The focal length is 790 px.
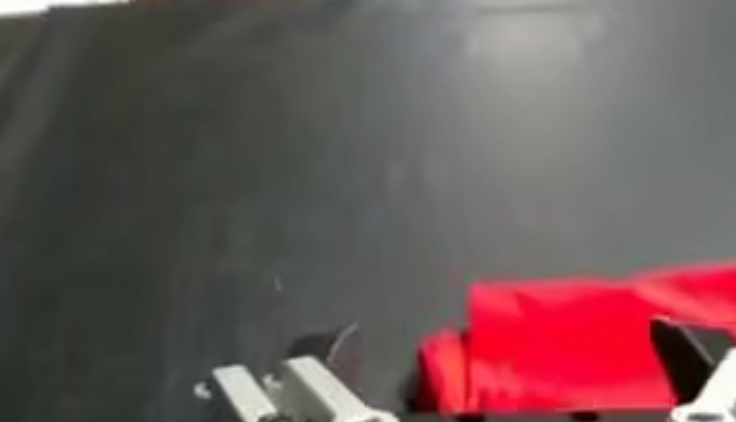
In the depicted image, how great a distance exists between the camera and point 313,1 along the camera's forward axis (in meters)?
0.566

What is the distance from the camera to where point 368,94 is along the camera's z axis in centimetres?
47.3

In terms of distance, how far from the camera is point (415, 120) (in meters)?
0.448

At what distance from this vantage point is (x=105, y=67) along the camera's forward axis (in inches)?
20.34

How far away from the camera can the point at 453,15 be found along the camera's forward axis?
537 millimetres

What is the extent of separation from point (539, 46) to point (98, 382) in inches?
12.82

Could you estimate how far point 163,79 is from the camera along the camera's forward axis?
19.76 inches

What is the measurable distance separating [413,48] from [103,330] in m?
0.261

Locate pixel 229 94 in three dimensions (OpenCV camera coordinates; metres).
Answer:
(-0.081, -0.071, 0.485)

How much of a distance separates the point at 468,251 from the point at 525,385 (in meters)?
0.090

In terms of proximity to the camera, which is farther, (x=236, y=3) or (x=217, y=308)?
(x=236, y=3)

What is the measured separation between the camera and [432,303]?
0.343m

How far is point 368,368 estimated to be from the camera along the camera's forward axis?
0.321 meters

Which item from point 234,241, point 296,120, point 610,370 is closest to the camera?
point 610,370

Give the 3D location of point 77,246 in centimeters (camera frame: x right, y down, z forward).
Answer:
(-13.4, 1.6, 39.2)

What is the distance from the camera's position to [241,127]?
18.01 inches

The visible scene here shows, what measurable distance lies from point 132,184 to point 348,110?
4.89 inches

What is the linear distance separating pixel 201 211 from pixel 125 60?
0.170 metres

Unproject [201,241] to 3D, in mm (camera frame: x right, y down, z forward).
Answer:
(-77, 14, 387)

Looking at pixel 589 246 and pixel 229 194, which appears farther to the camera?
pixel 229 194

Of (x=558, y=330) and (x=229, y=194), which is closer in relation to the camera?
(x=558, y=330)

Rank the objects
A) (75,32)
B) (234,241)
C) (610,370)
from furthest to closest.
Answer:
(75,32), (234,241), (610,370)

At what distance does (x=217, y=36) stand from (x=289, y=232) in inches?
8.21
